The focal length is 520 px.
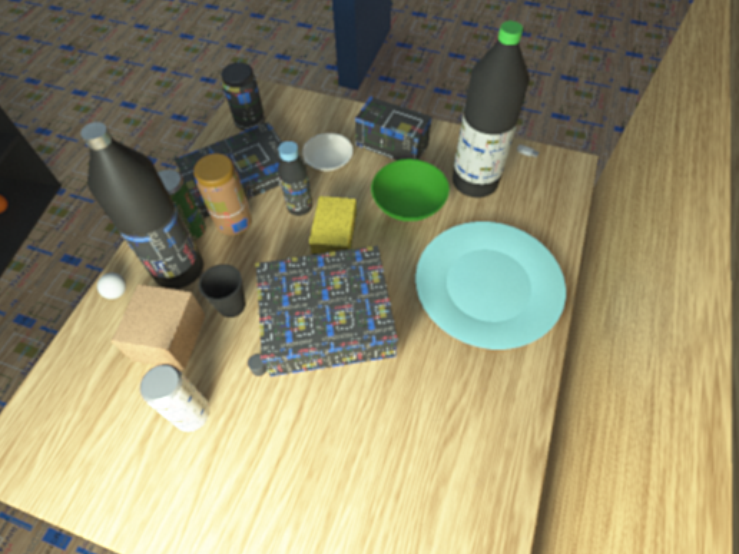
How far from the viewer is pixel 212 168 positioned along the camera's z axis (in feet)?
2.682

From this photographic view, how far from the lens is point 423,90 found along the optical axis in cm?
215.4

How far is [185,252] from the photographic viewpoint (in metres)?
0.820

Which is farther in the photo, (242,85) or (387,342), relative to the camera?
(242,85)

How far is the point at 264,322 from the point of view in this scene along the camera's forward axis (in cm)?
75.9

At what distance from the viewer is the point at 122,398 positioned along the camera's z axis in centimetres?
77.5

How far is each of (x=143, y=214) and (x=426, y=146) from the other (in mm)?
548

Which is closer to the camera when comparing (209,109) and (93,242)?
(93,242)

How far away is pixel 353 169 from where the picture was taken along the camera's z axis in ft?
3.292

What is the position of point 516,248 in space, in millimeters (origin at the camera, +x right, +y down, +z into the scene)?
(251, -49, 892)

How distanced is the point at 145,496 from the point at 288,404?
223mm

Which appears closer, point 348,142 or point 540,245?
point 540,245

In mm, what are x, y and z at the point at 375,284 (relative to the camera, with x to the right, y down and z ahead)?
(10, 11, 790)

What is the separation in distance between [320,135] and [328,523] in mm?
690

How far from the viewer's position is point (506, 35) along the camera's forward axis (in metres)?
0.715

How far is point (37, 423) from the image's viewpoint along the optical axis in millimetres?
758

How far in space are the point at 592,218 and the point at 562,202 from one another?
0.107 meters
